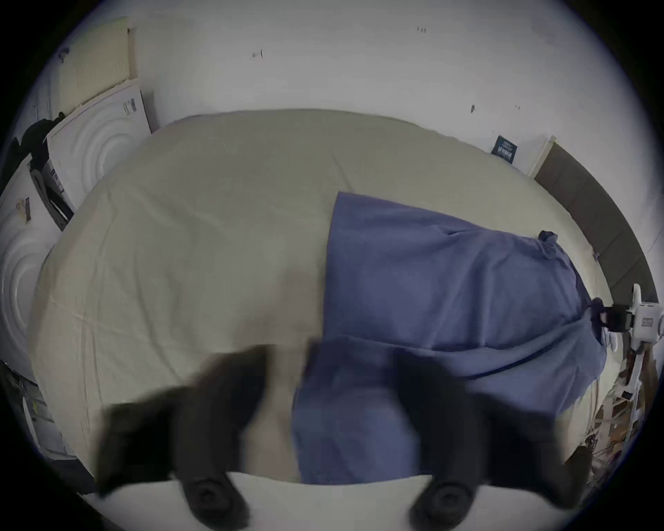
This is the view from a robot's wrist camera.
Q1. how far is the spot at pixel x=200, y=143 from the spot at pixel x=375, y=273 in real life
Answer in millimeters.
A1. 502 mm

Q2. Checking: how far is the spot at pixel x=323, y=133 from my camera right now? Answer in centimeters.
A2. 39.5 cm

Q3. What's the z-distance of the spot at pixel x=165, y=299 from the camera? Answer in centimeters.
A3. 14.1 cm

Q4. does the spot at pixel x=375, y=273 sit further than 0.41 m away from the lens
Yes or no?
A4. no

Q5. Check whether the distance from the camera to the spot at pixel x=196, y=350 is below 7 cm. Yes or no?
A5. no

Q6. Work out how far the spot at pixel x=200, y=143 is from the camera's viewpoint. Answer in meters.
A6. 0.346 m

